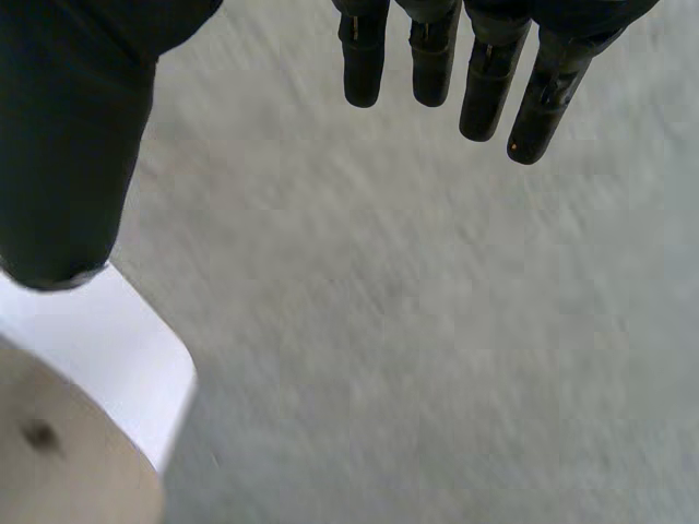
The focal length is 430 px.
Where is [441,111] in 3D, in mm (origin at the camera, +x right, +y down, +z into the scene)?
(110, -168, 492)

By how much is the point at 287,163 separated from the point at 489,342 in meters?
0.373

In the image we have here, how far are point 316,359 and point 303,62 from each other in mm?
377

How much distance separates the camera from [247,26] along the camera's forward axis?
0.444m

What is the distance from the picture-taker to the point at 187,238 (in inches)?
20.50

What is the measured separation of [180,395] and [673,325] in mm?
691

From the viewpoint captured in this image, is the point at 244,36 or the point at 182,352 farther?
the point at 182,352

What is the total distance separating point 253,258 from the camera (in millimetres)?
537

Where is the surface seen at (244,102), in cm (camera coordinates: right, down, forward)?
(-11.1, -17.2, 47.0)

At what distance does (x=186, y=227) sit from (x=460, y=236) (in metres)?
0.339

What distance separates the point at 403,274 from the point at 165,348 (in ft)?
1.014

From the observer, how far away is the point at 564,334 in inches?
24.33

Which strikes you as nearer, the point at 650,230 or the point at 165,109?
the point at 165,109

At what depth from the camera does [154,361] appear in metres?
0.488

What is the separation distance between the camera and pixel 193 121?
47.3 cm

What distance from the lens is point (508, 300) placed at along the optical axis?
1.934 ft

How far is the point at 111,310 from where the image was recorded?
1.534 ft

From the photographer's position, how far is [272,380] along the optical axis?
0.605 meters

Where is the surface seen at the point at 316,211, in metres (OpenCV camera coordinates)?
(-0.036, -0.057, 0.522)

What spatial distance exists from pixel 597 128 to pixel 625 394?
0.424 meters
